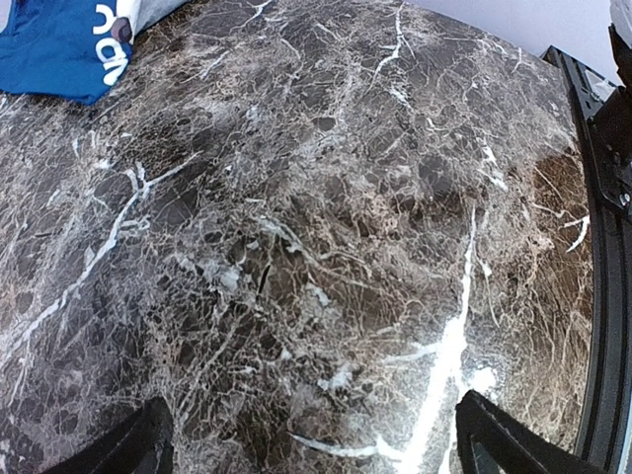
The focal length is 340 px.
range to the spot at x=446, y=160 - 23.4 centimetres
estimated depth of the spot at x=341, y=461 - 14.4 centimetres
the spot at x=354, y=333 camera range - 17.5 centimetres
